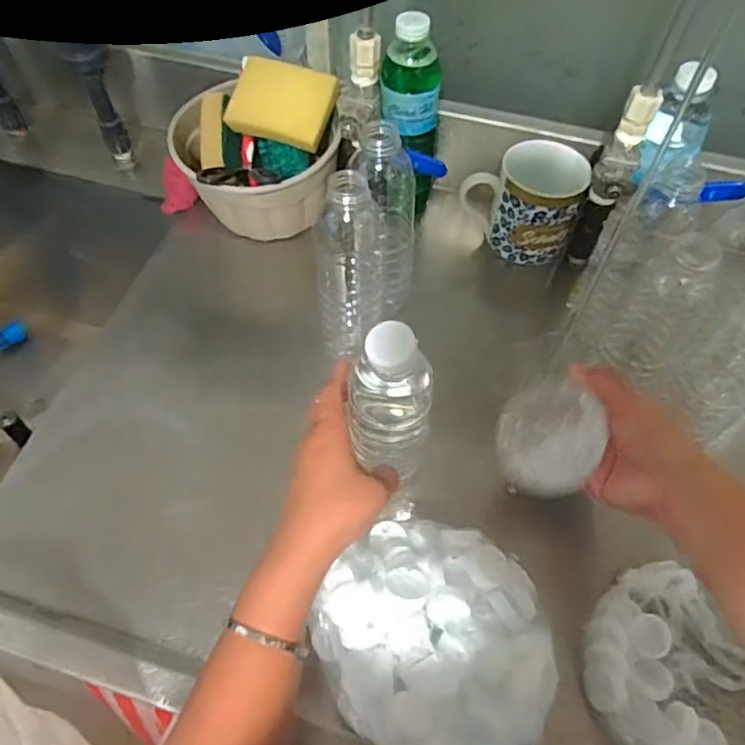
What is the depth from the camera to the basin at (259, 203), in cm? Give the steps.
Edges: (169, 125), (323, 197)
Actual size across the view ~ 18.3 cm
Size in the image = sqrt((323 - 169)**2 + (197 - 125)**2) = 170 px
Focal length ~ 610 px
Depth = focal length * actual size / size in the image = 610 * 18.3 / 170 = 65.7 cm
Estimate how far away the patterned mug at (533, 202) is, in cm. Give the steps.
Edges: (459, 191), (588, 191)
Actual size across the view ~ 13.9 cm
Size in the image = 588 - 459 = 129 px
Depth = focal length * actual size / size in the image = 610 * 13.9 / 129 = 65.7 cm
